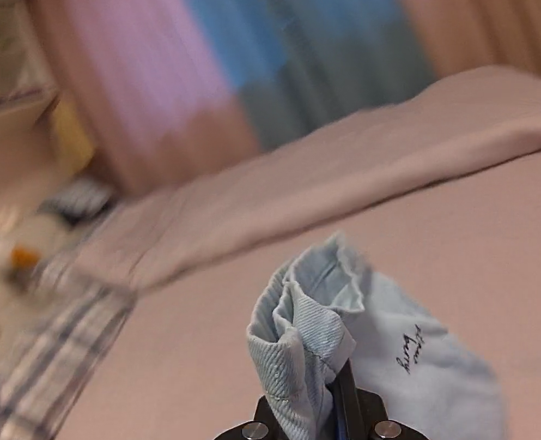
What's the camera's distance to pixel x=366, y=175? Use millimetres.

687 millimetres.

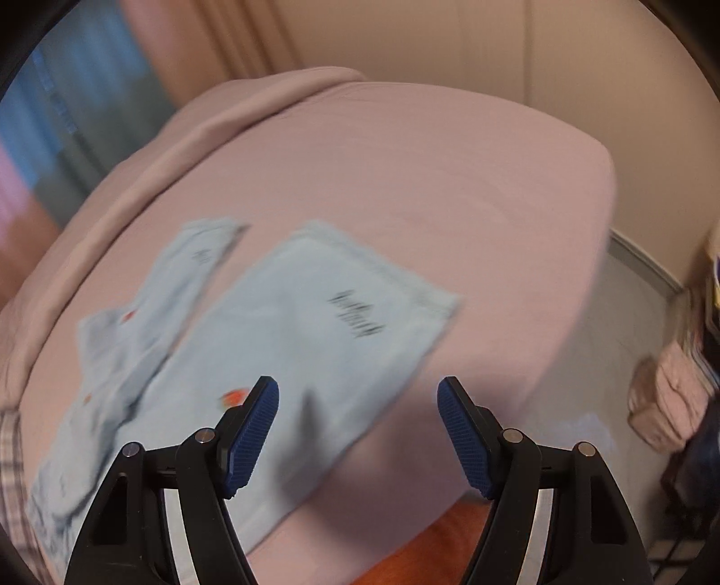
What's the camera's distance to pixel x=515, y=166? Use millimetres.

245 millimetres.

